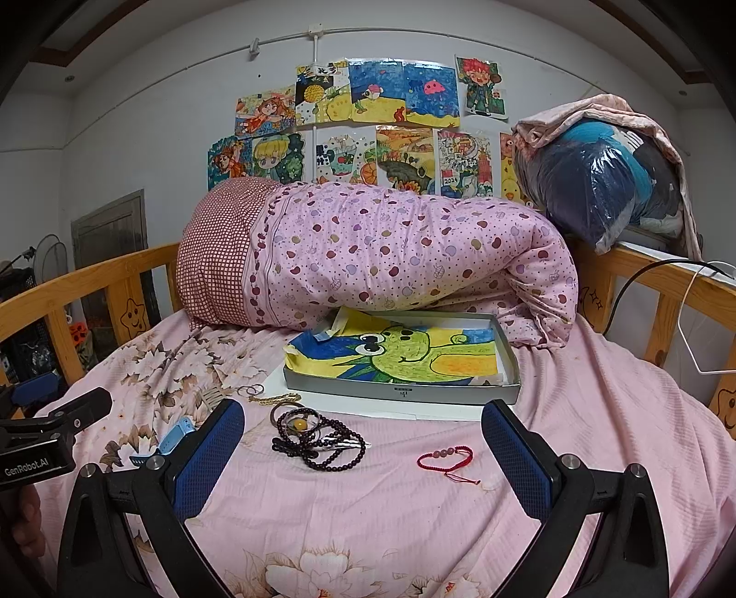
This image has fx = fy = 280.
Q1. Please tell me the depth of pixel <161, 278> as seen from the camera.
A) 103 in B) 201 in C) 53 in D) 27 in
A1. C

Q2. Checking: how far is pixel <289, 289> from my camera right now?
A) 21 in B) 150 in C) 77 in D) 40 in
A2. A

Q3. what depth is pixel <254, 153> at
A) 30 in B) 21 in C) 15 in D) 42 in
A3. D

